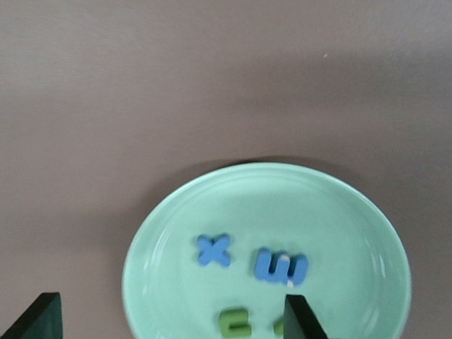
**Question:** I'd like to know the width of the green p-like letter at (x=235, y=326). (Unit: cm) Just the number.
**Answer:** 2

